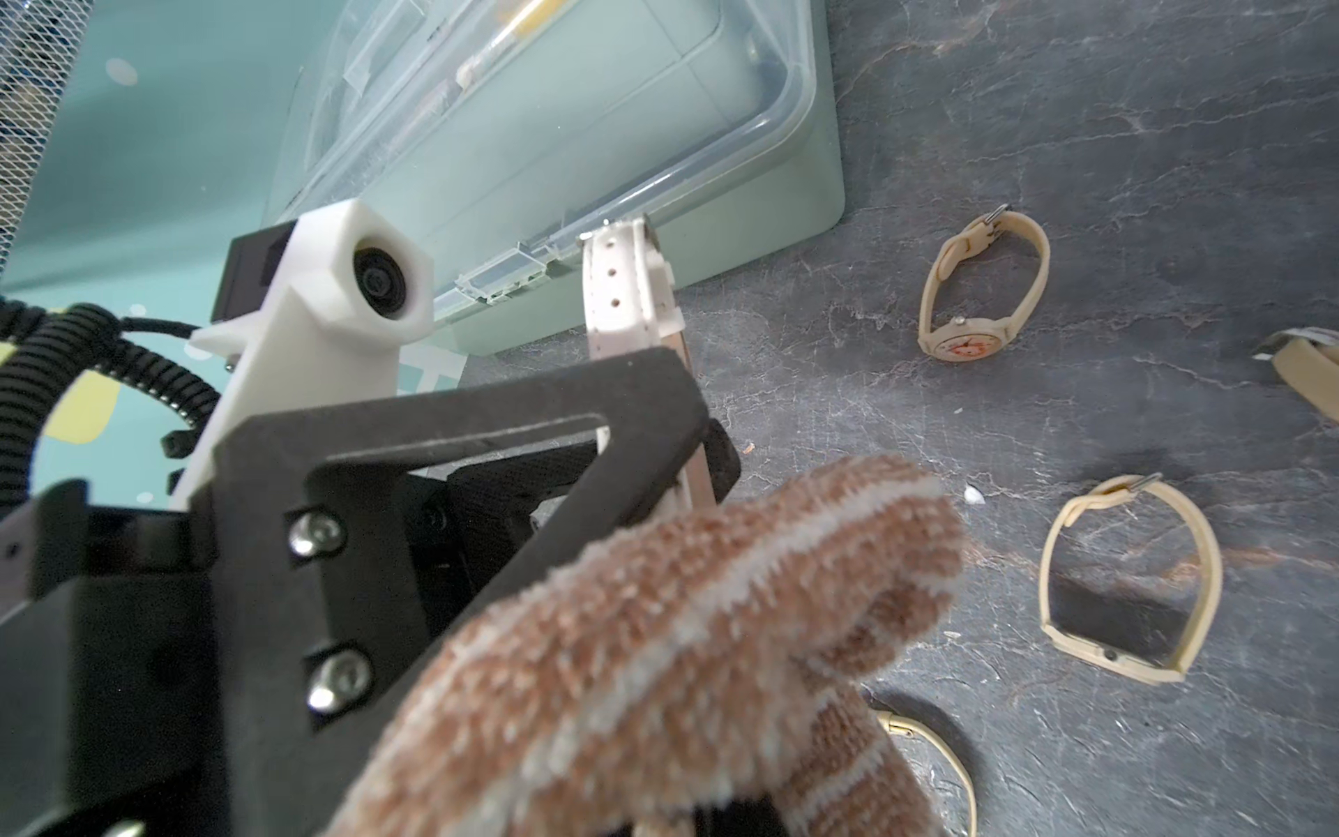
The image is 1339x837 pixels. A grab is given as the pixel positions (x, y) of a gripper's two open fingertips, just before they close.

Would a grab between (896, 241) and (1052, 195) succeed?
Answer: No

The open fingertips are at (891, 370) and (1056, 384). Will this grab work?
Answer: No

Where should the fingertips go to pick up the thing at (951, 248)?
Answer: [[908, 287], [1074, 288]]

